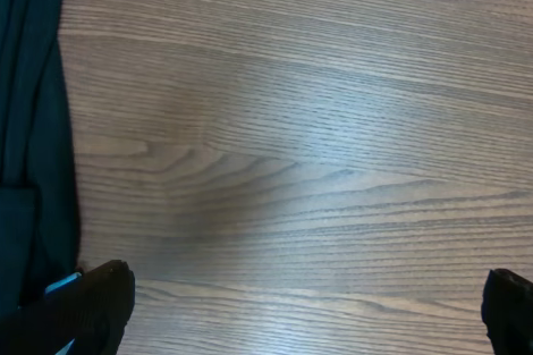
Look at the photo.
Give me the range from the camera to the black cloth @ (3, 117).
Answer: 0.288 metres
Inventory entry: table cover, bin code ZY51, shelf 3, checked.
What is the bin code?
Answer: ZY51
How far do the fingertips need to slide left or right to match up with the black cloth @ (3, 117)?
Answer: 0.242 metres left
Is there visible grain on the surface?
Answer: Yes, the surface has visible wood grain.
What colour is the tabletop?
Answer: The tabletop is brown.
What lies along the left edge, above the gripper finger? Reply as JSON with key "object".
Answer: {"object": "dark cloth"}
